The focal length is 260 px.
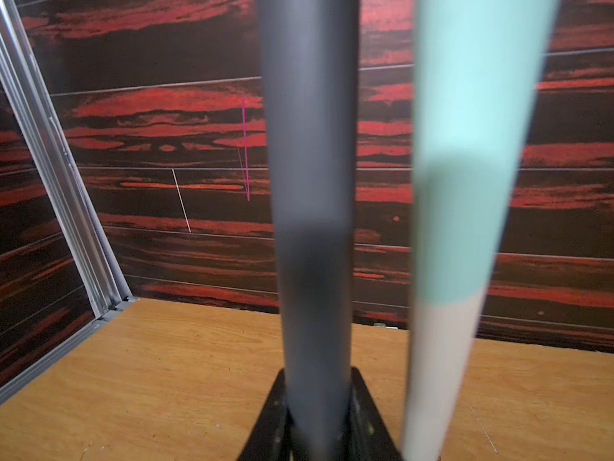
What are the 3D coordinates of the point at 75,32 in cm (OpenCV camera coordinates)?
(-33.3, -26.7, 38.3)

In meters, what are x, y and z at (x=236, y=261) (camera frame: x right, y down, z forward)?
(-0.128, 0.054, 0.476)

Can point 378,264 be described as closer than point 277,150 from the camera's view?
No

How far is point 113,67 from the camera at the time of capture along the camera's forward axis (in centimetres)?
38.9

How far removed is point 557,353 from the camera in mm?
368

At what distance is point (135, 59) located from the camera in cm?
37.5

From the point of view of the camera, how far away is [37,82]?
0.43 metres

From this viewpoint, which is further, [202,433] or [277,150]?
[202,433]

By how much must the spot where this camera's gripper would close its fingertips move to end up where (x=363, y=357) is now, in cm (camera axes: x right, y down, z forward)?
(8.3, 12.9, 29.2)

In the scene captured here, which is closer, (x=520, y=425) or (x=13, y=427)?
(x=520, y=425)

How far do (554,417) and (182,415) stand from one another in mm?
452

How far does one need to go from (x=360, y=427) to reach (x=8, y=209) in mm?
625

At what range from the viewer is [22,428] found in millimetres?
329

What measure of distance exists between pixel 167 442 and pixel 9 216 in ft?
1.42

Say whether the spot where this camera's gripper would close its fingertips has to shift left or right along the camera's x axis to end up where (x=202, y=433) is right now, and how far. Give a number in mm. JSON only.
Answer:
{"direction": "left", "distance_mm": 128}

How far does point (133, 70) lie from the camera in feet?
1.26

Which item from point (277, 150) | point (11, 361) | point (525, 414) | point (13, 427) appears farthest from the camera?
point (11, 361)

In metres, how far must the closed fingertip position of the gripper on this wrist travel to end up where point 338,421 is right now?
0.03

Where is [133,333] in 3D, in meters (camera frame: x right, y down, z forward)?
(-0.306, 0.171, 0.462)

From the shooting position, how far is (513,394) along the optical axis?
0.32m

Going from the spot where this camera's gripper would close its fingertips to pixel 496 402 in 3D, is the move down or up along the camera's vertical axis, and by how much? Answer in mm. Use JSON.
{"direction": "down", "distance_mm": 150}

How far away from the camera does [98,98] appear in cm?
41.6

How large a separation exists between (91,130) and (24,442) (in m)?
0.41

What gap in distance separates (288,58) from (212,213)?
436 millimetres

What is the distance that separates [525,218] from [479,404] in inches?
9.00

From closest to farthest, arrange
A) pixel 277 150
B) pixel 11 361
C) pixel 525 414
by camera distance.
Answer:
pixel 277 150 → pixel 525 414 → pixel 11 361

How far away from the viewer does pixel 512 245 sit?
13.54 inches
